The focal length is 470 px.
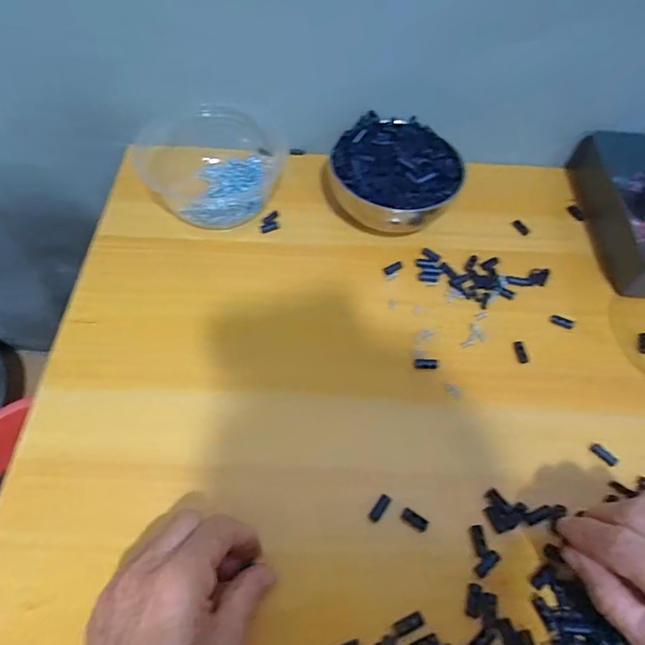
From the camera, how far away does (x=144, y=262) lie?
41.9 cm

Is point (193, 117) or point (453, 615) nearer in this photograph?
point (453, 615)

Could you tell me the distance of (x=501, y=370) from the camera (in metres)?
0.390

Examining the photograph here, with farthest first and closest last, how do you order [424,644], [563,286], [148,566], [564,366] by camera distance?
[563,286]
[564,366]
[424,644]
[148,566]

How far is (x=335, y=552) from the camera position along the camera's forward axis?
12.12 inches

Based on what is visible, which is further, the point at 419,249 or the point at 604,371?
the point at 419,249

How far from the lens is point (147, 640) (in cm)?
22.0

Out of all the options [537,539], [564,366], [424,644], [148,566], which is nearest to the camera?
[148,566]

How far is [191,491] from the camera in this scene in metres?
0.327

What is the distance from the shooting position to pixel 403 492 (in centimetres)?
32.9

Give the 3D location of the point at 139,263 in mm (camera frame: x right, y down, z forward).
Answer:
(-161, -52, 417)

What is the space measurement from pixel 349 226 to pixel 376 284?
74mm

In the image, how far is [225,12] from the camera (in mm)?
655

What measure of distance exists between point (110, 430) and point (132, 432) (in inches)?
0.59

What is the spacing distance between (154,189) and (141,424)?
24.0 cm

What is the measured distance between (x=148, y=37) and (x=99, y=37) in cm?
6.1

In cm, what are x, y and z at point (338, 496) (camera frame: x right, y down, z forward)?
(1.1, 12.0, 32.5)

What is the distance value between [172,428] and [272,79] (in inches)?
22.14

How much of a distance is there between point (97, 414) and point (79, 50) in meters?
0.520

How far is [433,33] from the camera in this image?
0.591m

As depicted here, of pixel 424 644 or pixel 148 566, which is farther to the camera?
pixel 424 644

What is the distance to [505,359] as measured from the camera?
0.396 meters

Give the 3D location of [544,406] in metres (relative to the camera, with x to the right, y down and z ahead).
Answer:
(0.175, 0.067, 0.374)
